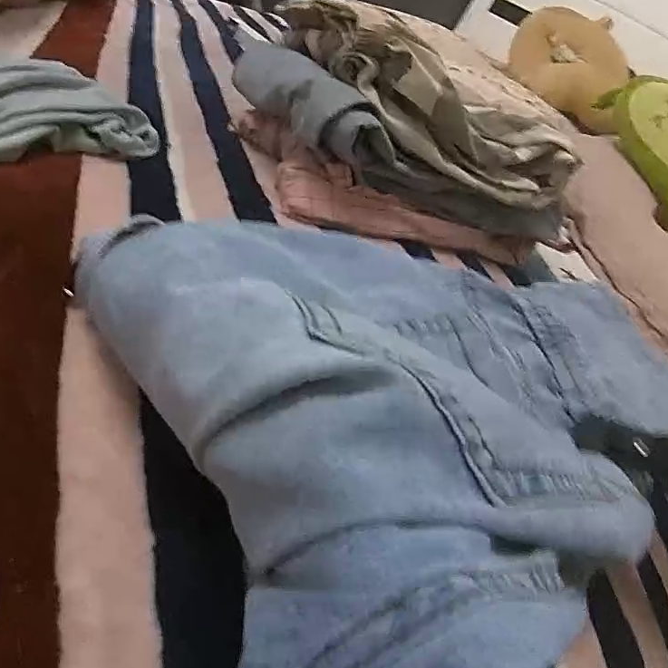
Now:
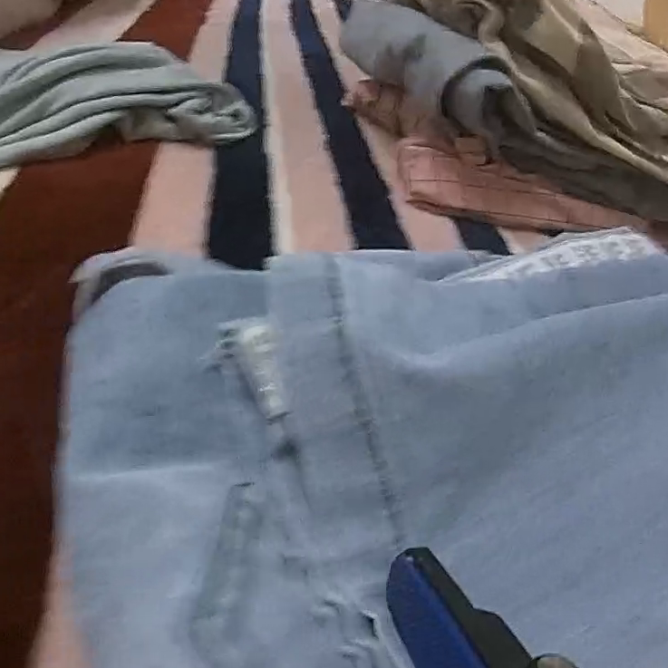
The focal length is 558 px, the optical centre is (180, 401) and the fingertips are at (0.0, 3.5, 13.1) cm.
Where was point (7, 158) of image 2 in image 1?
out of view
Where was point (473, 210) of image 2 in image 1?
[339, 222]
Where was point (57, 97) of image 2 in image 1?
[1, 108]
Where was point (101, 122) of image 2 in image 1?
[37, 134]
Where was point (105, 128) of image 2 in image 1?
[39, 139]
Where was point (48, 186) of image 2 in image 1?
out of view
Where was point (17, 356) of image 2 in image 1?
[1, 321]
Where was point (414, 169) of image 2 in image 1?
[291, 187]
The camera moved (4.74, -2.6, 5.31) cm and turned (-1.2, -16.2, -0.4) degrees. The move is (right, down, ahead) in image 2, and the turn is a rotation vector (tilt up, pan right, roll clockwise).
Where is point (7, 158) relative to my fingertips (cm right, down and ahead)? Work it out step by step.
Same point in image 1: out of view, so can't triangulate
Depth by eye ≈ 27.5 cm
Right of the camera ≈ -9.5 cm
Down from the camera ≈ -13.3 cm
Offset = (right, down, depth) − fingertips = (-9.5, -13.3, 27.5) − (0.0, 3.5, 13.1) = (-9.5, -16.8, 14.4) cm
Is that point where the fingertips would close? no
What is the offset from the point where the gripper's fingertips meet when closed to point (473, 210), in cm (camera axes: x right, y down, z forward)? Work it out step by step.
Same point in image 1: (339, 222)
Lens distortion: too large to triangulate
Depth by eye ≈ 27.4 cm
Right of the camera ≈ 16.8 cm
Down from the camera ≈ -10.9 cm
Offset = (right, down, depth) − fingertips = (16.8, -10.9, 27.4) − (0.0, 3.5, 13.1) = (16.8, -14.4, 14.3) cm
Is that point where the fingertips would close? no
